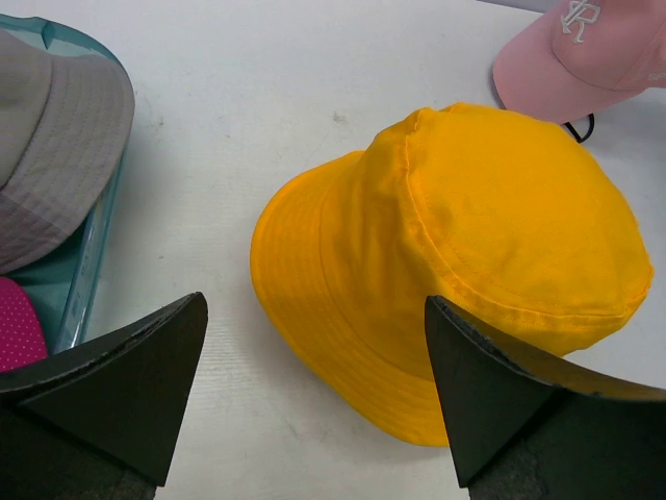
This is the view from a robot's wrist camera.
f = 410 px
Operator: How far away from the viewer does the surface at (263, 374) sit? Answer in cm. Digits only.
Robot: 34.6
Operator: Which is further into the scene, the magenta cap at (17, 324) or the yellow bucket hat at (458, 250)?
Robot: magenta cap
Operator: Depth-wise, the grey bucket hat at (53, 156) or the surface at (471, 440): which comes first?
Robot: surface at (471, 440)
